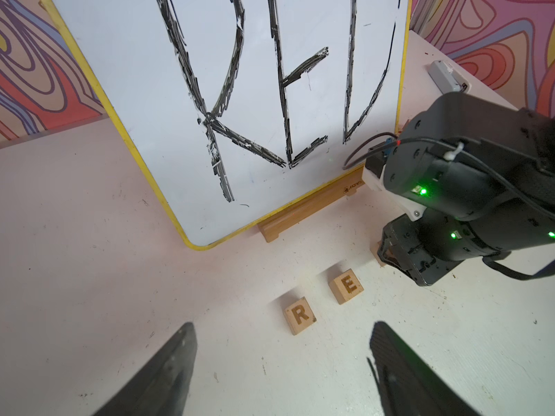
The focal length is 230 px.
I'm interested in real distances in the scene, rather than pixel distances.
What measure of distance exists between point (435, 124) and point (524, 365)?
349 mm

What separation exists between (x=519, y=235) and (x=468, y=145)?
0.285 ft

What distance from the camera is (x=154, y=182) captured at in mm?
229

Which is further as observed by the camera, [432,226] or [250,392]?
[250,392]

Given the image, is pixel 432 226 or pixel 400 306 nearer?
pixel 432 226

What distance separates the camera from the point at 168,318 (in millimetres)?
305

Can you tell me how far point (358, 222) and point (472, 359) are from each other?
215mm

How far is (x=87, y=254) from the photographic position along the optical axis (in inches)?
13.33

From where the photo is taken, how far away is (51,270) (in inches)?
12.85

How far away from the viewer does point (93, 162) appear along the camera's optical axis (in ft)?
1.354

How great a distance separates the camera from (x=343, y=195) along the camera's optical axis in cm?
39.8

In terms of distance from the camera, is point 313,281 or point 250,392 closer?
point 250,392

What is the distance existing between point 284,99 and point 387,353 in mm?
237

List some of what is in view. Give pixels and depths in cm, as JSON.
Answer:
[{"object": "scuffed white tabletop", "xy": [58, 252], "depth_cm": 33.9}]

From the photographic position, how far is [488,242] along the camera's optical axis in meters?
0.185

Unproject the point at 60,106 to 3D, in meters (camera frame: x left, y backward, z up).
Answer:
(0.404, -0.445, 0.177)

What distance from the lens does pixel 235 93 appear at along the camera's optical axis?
22.7cm

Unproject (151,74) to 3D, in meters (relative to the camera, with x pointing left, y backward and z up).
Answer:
(0.102, -0.190, 0.102)
